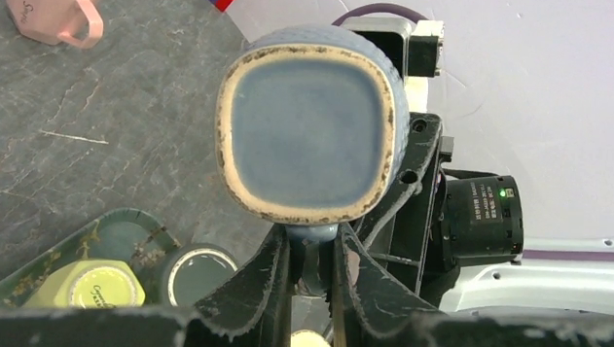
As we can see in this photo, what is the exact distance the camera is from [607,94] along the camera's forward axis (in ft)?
1.873

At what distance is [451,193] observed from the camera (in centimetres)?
28.7

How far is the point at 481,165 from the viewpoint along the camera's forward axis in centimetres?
69.4

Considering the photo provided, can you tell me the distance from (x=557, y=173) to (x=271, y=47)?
681mm

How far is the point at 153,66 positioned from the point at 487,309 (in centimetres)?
50.9

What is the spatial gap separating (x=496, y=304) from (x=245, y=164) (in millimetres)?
320

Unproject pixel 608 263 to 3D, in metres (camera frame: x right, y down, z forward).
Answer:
(0.241, 0.072, 0.326)

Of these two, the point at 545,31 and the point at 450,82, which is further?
the point at 450,82

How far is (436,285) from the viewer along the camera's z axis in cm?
32.6

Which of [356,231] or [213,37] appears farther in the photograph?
[213,37]

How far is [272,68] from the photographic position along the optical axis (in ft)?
0.311

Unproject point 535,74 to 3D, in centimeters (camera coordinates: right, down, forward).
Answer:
(33.1, -14.4, 59.7)

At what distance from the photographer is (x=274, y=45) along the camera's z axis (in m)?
0.094

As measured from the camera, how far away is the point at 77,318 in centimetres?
3.5

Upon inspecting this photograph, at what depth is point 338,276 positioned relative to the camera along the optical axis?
96 mm

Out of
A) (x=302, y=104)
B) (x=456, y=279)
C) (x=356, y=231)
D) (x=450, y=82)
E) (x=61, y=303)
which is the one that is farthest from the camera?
(x=450, y=82)

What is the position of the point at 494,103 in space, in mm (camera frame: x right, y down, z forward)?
(290, -108, 640)

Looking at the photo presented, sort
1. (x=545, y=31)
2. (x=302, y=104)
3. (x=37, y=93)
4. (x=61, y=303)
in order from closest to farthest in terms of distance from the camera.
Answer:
(x=302, y=104), (x=61, y=303), (x=37, y=93), (x=545, y=31)

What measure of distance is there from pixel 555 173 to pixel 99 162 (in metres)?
0.646

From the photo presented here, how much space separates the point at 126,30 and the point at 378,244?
0.525 meters

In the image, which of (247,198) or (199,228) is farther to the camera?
(199,228)

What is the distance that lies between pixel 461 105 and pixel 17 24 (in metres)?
0.600

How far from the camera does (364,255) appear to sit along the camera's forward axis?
10.7cm
